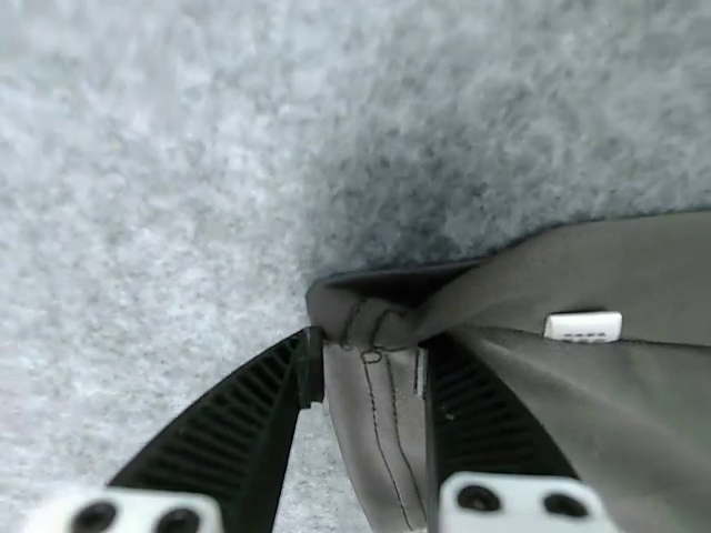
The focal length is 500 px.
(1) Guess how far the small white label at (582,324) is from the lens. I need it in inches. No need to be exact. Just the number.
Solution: 5
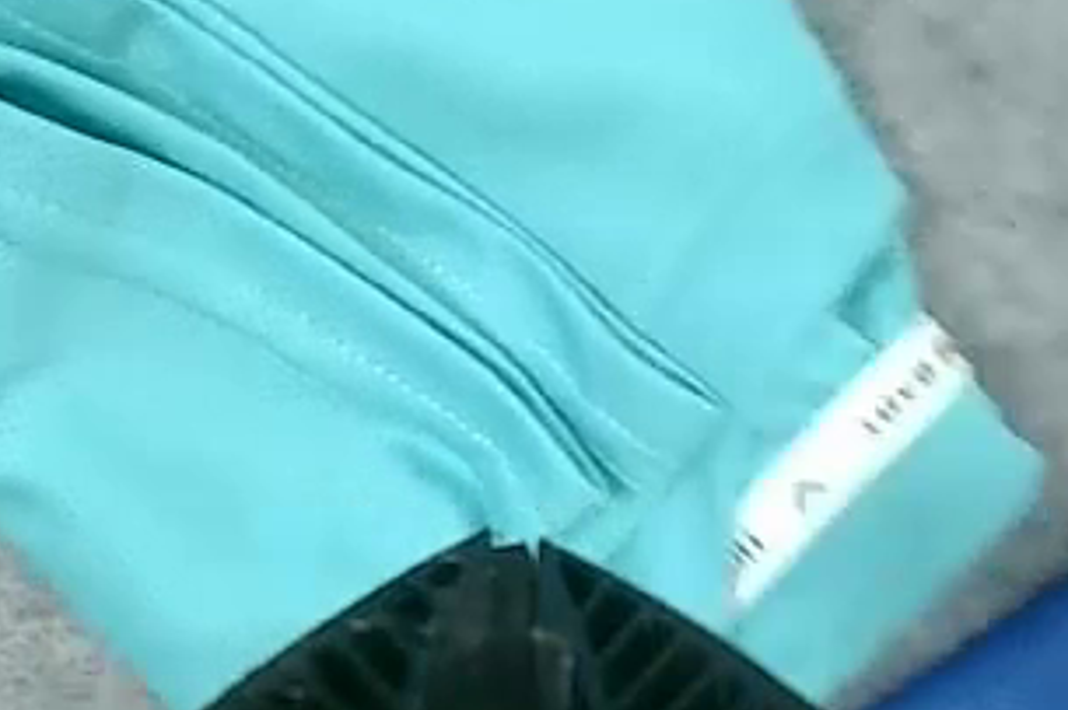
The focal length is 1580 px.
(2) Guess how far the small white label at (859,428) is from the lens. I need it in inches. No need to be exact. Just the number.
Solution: 8
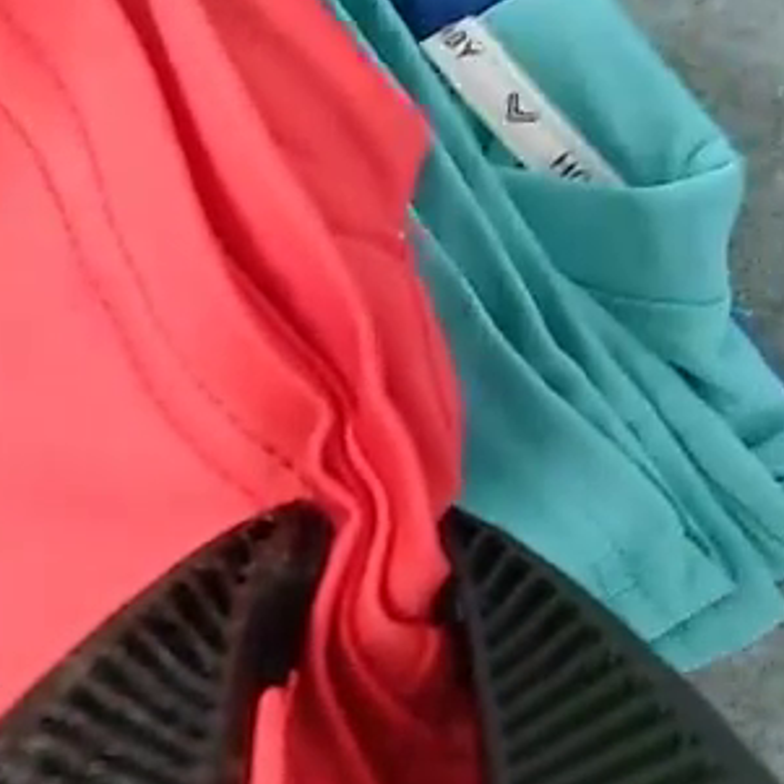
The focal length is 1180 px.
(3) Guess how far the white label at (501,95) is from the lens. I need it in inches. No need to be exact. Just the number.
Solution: 8
